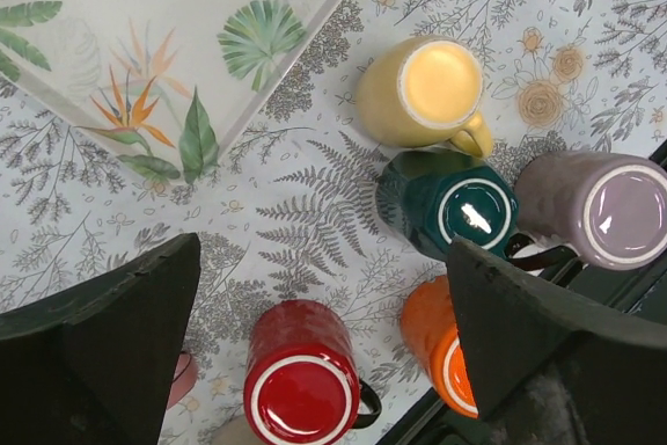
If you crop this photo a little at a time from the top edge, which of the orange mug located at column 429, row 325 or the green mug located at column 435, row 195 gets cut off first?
The green mug
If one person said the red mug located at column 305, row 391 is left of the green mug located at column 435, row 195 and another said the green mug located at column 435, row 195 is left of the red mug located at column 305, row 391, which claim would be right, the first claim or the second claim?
The first claim
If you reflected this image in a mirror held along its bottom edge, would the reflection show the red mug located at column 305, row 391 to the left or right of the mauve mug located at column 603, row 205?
Left
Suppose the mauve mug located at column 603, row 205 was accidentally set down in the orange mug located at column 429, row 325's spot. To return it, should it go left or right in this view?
Right
